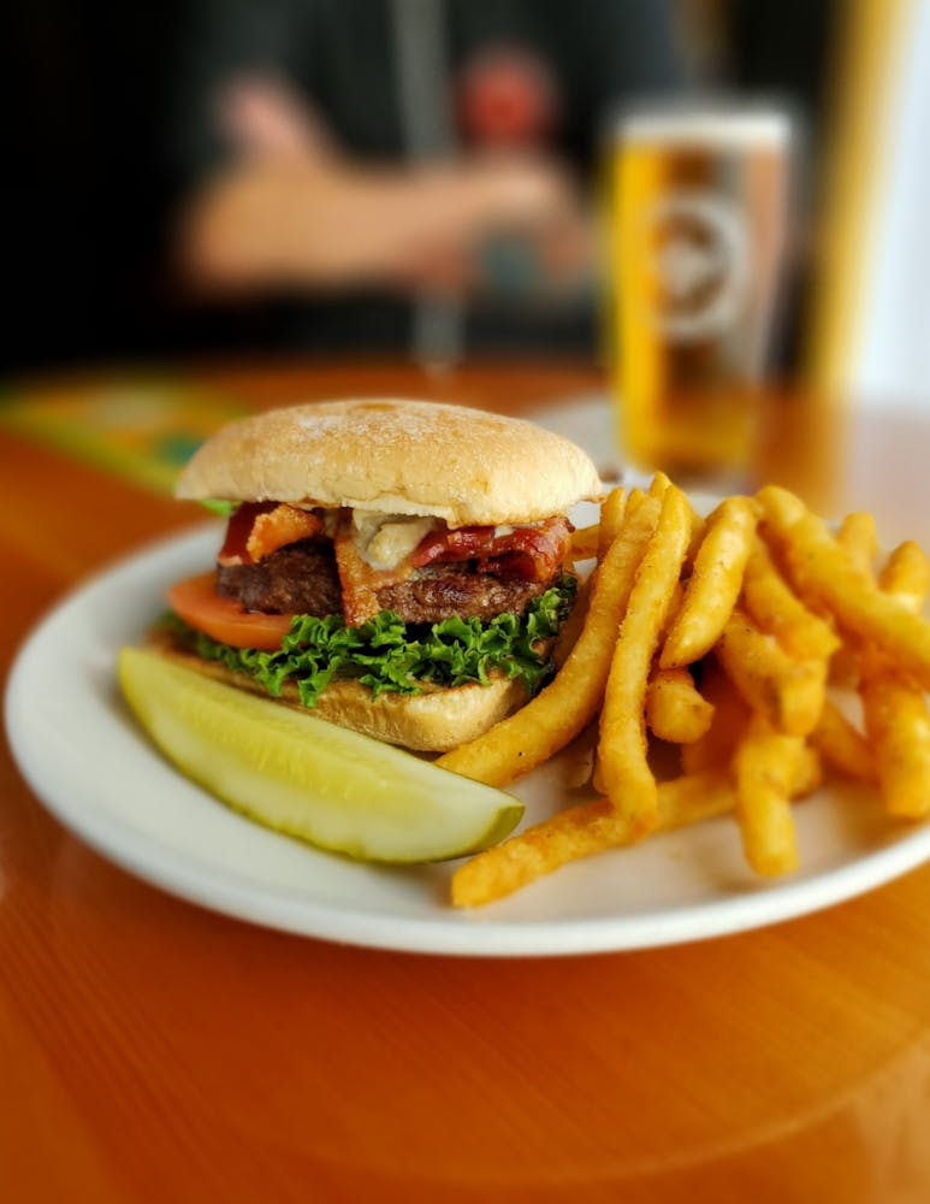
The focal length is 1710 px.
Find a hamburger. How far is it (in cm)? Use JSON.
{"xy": [384, 562], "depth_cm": 48.3}
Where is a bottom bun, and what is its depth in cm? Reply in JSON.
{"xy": [390, 712], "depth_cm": 47.2}
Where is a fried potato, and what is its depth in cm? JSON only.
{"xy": [635, 666], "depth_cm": 42.5}
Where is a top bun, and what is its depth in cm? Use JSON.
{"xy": [394, 464], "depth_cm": 46.9}
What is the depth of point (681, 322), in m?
0.66
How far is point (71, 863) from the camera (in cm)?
42.5
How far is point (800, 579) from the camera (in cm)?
43.7
